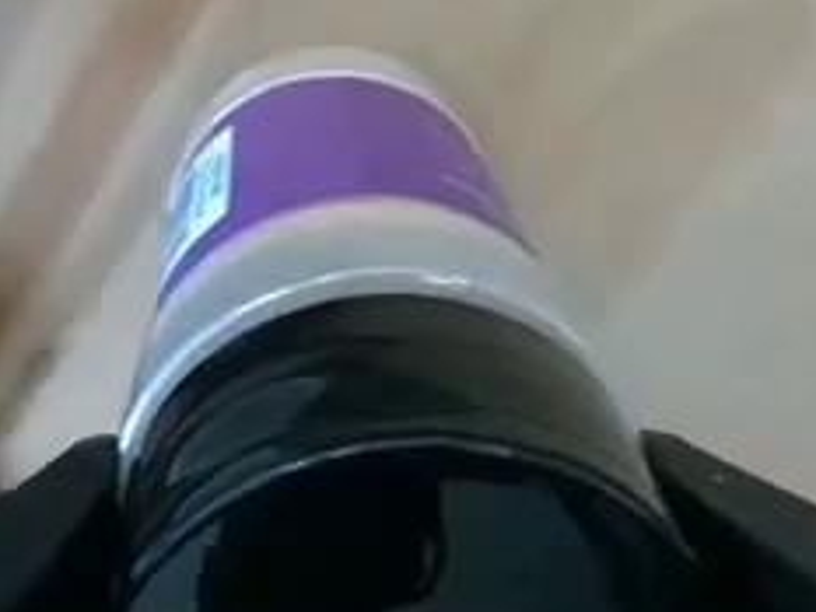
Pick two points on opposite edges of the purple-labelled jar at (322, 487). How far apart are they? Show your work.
Physical span ≈ 3.7 cm
Edges: (120, 487), (656, 487)
Span in pixels = 656 - 120 = 536 px
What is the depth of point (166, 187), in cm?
22.9
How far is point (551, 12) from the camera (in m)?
0.17
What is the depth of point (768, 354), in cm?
18.7
